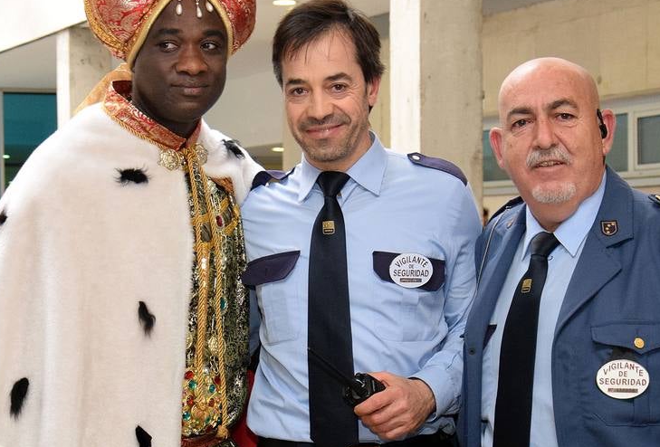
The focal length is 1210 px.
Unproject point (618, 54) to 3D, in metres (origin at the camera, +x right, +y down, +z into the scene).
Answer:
(2.27, -1.33, 9.83)

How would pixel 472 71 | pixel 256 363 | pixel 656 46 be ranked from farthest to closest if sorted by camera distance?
pixel 656 46, pixel 472 71, pixel 256 363

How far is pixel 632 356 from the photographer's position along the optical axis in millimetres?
2624

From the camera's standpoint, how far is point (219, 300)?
10.2ft

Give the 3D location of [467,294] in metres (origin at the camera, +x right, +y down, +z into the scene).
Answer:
(0.35, 0.18, 3.15)

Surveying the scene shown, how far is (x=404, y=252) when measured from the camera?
3050 mm

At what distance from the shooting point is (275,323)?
3054mm

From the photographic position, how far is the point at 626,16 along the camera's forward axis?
974 cm

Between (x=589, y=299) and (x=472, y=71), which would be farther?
(x=472, y=71)

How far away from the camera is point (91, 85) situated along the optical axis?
12.5 m

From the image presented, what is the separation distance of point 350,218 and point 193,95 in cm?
51

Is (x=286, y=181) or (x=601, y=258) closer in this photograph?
(x=601, y=258)

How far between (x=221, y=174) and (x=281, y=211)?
21cm

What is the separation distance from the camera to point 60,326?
2.86 metres

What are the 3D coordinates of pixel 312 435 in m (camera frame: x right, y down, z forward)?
(-0.04, 0.52, 2.93)

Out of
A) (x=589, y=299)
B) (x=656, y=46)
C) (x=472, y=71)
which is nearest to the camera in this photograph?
(x=589, y=299)

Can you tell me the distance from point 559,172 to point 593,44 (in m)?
7.50

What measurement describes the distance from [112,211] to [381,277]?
685 mm

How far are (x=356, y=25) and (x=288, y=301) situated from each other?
725mm

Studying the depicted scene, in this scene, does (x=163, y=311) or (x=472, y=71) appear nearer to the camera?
(x=163, y=311)

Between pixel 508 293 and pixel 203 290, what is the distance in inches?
29.6

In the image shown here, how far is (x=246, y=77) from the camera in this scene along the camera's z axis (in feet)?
49.6

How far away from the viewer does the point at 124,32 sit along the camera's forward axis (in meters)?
3.05
